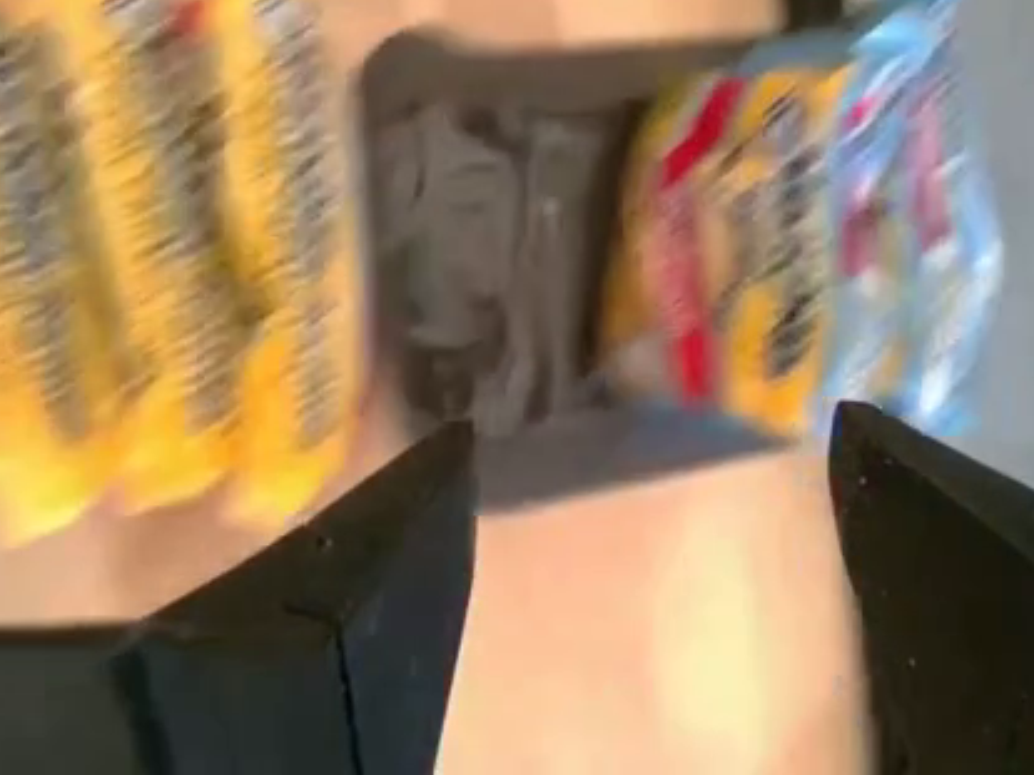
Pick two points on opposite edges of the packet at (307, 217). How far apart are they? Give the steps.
True size ≈ 3.1 cm
Edges: (224, 221), (358, 215)
Apparent size = √((358 - 224)² + (221 - 215)²) = 134 px
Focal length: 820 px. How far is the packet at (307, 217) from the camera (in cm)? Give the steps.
Depth = focal length × true size / apparent size = 820 × 3.1 / 134 = 19.0 cm
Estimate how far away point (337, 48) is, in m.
0.285
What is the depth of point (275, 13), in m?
0.177
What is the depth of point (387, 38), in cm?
29.0
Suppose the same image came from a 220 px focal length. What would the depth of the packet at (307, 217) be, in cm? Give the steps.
Depth = focal length × true size / apparent size = 220 × 3.1 / 134 = 5.1 cm
